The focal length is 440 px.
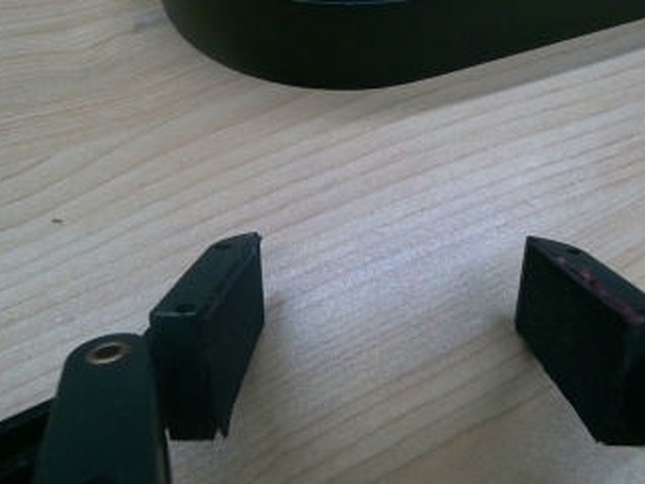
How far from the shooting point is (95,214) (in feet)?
0.414

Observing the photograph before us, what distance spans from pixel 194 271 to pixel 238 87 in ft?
0.301

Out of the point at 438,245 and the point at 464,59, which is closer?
the point at 438,245

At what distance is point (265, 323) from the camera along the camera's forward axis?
0.108 m

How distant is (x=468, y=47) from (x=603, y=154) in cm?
5.5

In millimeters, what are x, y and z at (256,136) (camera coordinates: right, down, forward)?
(-20, -33, 138)

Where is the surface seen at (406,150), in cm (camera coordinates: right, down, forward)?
(2.6, -2.8, 13.2)

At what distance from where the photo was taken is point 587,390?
70 millimetres

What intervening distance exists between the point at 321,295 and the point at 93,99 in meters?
0.104

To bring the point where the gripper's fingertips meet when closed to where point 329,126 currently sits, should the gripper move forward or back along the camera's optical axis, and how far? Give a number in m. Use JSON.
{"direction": "forward", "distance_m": 0.026}

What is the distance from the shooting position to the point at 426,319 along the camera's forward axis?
0.349 ft

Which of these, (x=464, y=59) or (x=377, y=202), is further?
(x=464, y=59)

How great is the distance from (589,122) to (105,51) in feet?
0.552

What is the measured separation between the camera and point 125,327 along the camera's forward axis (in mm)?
110

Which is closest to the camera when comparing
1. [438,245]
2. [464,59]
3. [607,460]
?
[607,460]

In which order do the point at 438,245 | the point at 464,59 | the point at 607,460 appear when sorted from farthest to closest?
the point at 464,59 > the point at 438,245 > the point at 607,460

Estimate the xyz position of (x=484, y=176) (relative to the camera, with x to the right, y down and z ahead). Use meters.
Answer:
(0.048, -0.019, 0.126)

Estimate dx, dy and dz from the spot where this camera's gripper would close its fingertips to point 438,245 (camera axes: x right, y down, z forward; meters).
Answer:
(0.015, -0.007, 0.003)

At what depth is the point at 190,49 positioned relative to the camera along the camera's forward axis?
0.525 ft

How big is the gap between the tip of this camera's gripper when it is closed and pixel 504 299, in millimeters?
31

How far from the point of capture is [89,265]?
0.389ft

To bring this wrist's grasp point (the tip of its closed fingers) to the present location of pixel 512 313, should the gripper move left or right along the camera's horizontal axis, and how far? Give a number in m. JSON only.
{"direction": "right", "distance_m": 0.031}

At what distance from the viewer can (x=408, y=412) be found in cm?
9.6

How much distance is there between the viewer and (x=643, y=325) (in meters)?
0.059

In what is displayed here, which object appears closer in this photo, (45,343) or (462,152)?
(45,343)

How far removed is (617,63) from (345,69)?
0.097 meters

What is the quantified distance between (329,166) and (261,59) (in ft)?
0.145
